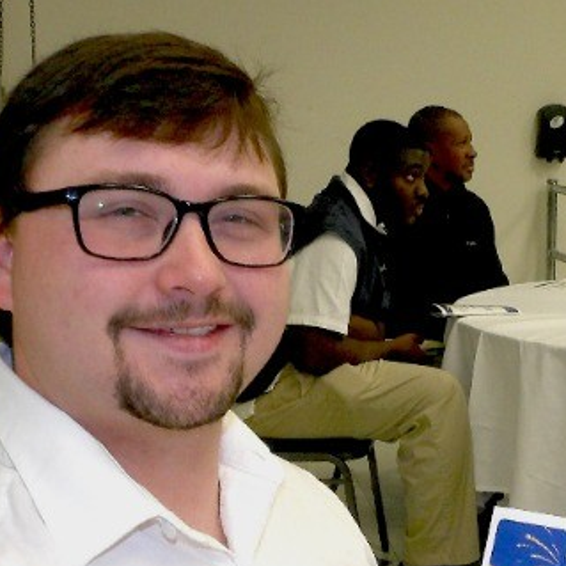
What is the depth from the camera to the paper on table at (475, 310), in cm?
257.8
